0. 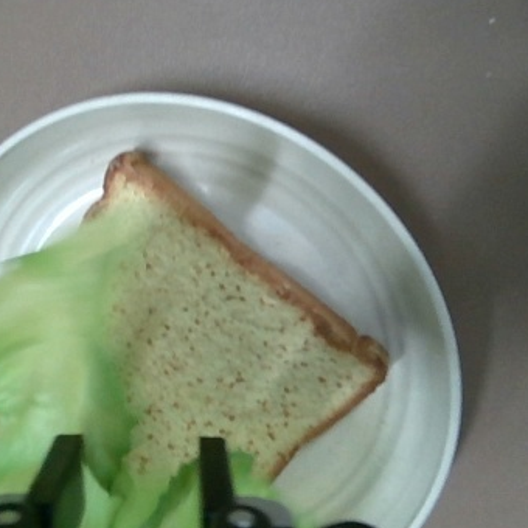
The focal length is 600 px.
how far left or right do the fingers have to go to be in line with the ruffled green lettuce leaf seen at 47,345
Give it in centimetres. 3.1 cm left
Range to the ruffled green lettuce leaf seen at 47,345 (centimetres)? 18.9 cm
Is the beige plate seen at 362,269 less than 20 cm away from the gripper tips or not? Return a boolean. true
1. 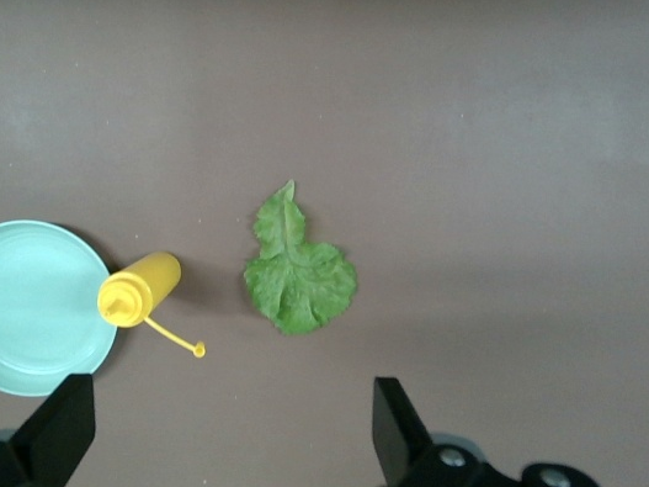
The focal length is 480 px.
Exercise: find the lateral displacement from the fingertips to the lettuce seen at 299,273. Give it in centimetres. 4.9 cm right
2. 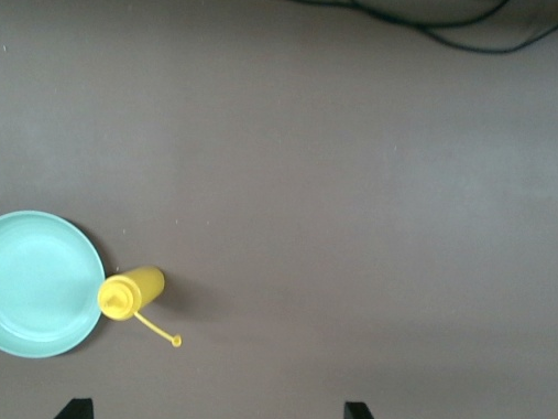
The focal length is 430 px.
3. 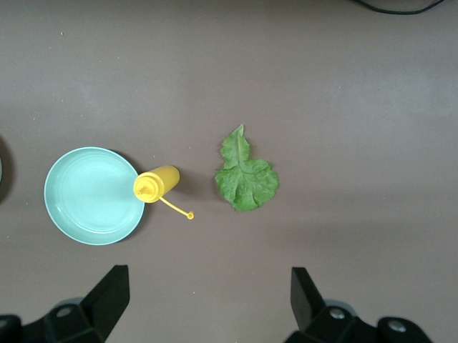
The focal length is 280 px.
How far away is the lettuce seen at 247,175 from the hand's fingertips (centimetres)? 39.4 cm
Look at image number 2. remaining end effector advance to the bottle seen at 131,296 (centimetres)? 28.5 cm
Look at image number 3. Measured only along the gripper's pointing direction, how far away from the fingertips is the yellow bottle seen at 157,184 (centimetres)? 25.6 cm
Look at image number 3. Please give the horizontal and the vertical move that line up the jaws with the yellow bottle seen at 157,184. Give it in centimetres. 9.6 cm left / 1.2 cm up
